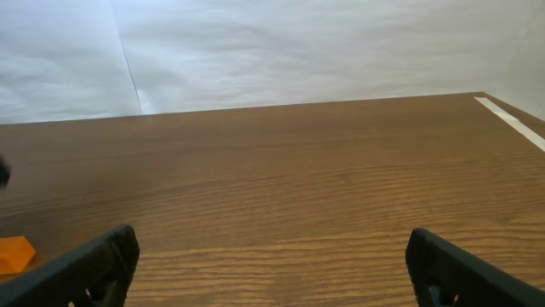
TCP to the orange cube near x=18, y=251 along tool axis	9.8 centimetres
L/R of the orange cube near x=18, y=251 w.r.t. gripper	left
